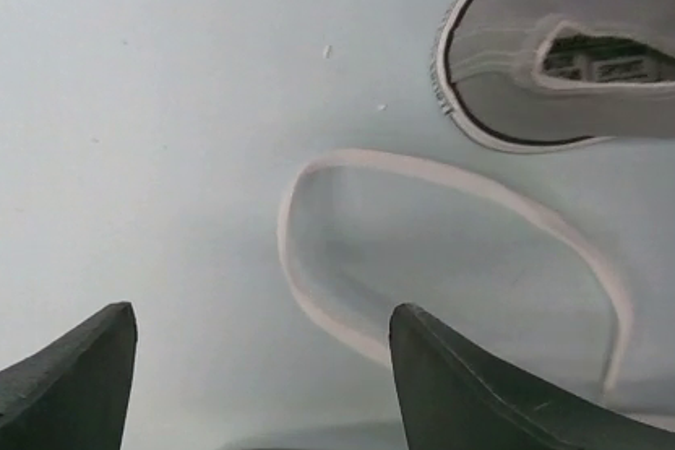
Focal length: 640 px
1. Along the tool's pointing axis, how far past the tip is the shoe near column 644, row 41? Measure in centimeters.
Approx. 9.6 centimeters.
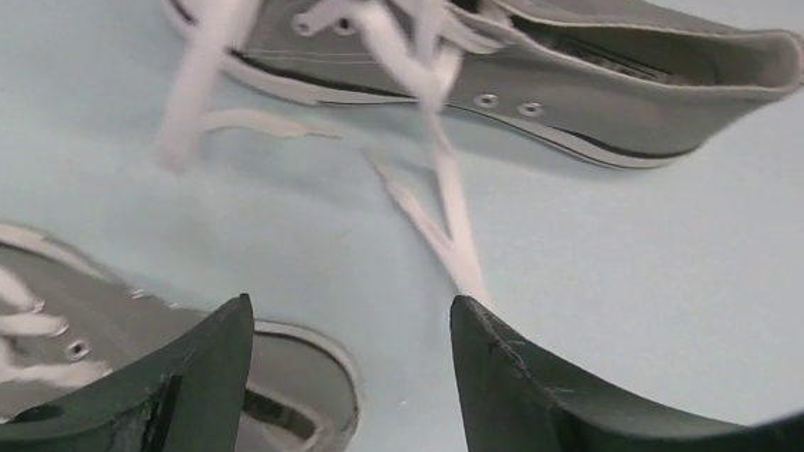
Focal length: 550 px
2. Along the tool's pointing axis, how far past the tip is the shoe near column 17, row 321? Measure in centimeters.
Approx. 3.8 centimeters.
